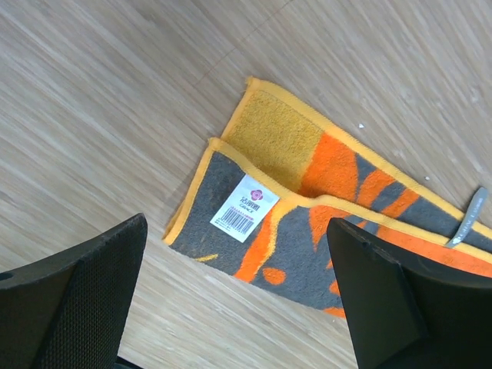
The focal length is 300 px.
the white label at [251, 200] from gripper fingertips (inches) = 2.9
